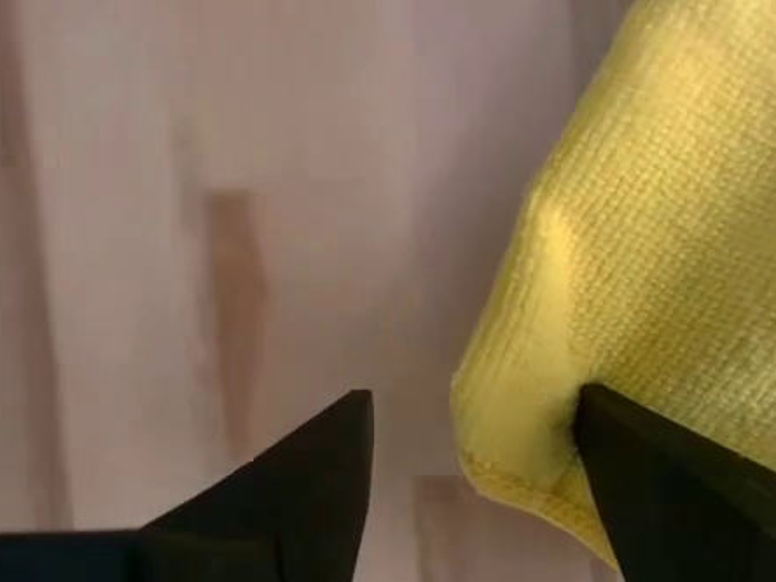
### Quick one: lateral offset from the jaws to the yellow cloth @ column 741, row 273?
Right: 3.9 centimeters.

